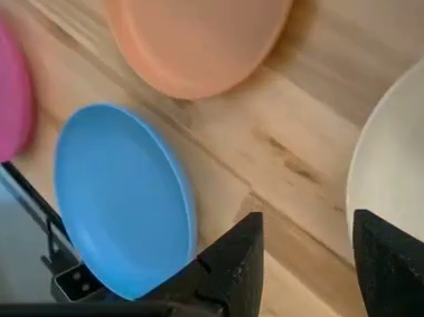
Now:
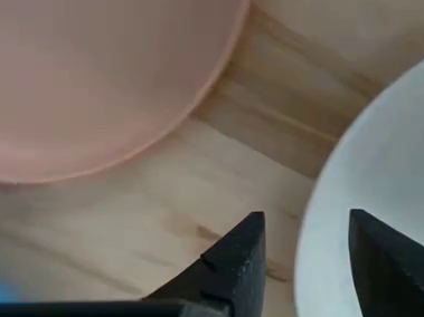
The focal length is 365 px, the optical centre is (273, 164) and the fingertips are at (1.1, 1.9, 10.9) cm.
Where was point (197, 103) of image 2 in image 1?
[264, 56]
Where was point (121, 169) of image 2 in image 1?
[232, 97]
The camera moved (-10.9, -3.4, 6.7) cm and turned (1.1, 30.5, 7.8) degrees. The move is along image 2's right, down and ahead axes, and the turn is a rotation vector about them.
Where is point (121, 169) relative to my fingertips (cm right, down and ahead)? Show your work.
Same point in image 1: (232, 97)
Lens distortion: small
Without the rotation = (232, 97) rotated by (-1.1, -30.5, -7.8) degrees = (-12, 112)
Parallax in x = -12 - 121 = -133 px
Pixels from centre = -12 - 273 = -285 px
Depth = (focal length * move right - pixels from centre * move ahead) / parallax = (365 * (-10.9) - (-285) * 6.7) / (-133) = (-3978.5 - (-1909.5)) / (-133) = -2069 / (-133) = 15.6 cm
Right of the camera = (x - centre x) * depth / focal length = (121 - 273) * 15.6 / 365 = -6.5 cm
Down from the camera = (y - centre y) * depth / focal length = (169 - 164) * 15.6 / 365 = 0.2 cm
From the fingertips = (right, down, depth) - fingertips = (-6.5, 0.2, 15.6) - (1.1, 1.9, 10.9) = (-7.6, -1.7, 4.7) cm
Between the fingers? no
